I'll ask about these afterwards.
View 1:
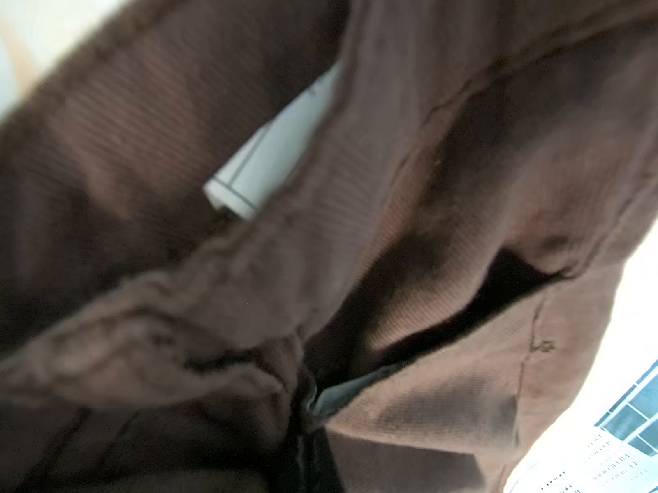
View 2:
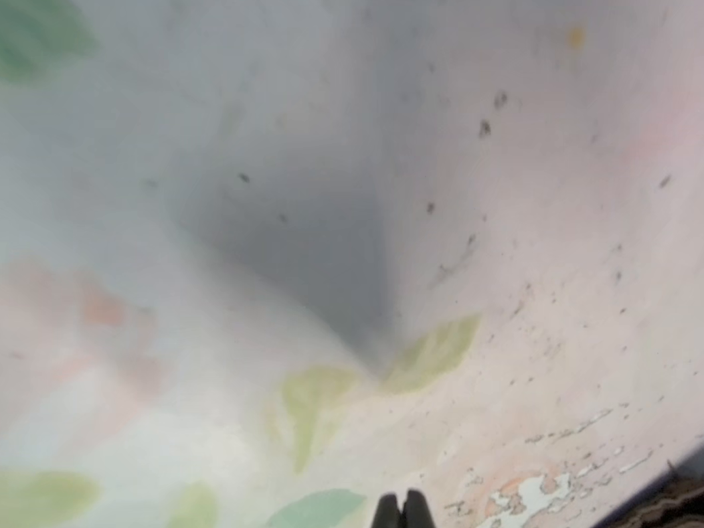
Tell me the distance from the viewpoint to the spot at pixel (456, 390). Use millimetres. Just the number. 127
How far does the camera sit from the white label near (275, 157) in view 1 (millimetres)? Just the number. 66
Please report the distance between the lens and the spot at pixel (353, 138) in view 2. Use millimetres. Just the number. 87
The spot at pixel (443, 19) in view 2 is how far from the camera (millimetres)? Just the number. 81
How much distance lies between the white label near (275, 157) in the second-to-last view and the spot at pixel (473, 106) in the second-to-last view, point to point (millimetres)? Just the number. 53
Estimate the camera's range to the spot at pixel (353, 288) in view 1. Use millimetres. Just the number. 93
